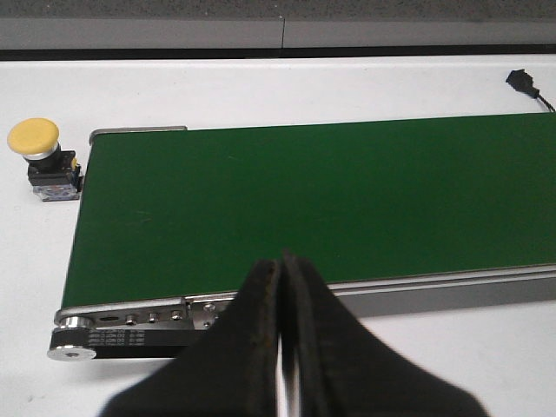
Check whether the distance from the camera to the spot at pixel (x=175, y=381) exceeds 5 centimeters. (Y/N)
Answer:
Y
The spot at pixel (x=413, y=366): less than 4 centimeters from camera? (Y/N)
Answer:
N
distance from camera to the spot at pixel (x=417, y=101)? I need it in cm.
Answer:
Approx. 50.5 centimeters
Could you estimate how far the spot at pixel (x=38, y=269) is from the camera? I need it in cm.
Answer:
Approx. 35.6 centimeters
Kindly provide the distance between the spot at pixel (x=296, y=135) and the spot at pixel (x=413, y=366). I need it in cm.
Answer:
Approx. 31.2 centimeters
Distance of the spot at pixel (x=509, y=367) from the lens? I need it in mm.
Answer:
Approx. 329 millimeters
